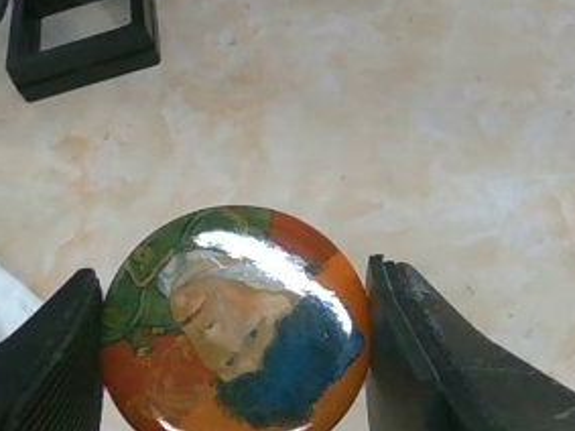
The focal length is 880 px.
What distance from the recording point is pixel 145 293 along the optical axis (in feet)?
0.446

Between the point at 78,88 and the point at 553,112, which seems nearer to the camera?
the point at 553,112

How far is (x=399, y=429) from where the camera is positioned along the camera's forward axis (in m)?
0.121

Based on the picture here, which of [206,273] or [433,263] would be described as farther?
[433,263]

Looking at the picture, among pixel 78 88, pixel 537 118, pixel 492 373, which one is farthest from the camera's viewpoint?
pixel 78 88

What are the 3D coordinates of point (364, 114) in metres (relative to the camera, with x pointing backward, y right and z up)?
(-0.361, 0.031, 0.042)

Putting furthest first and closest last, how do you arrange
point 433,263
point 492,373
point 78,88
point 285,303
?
point 78,88, point 433,263, point 285,303, point 492,373

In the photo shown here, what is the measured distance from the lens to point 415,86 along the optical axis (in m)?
0.364

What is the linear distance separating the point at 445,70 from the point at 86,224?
16.2 centimetres

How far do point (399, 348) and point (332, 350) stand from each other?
0.68 inches

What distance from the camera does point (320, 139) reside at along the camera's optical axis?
14.11 inches

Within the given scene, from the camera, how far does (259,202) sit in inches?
13.64

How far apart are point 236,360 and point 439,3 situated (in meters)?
0.291

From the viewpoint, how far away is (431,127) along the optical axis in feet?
1.143

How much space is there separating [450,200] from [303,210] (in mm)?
55

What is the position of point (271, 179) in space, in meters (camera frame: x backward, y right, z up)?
(-0.351, -0.007, 0.015)

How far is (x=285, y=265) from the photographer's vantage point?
0.139m

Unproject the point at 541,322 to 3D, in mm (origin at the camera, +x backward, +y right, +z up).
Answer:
(-291, 82, -34)

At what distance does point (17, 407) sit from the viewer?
8.7cm

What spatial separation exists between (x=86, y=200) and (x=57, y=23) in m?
0.125

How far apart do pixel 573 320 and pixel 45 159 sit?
0.760ft

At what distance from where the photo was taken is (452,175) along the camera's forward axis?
33.3 cm

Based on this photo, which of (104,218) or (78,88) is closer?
(104,218)
